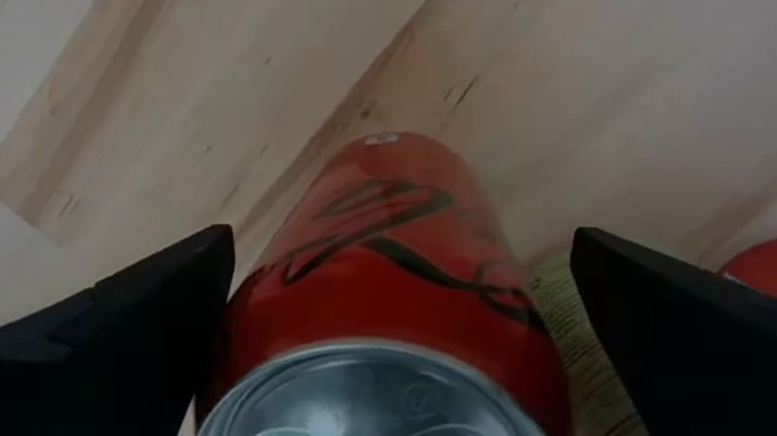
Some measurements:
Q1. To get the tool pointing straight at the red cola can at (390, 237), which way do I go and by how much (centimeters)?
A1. left by 0.5 centimetres, then up by 1.4 centimetres

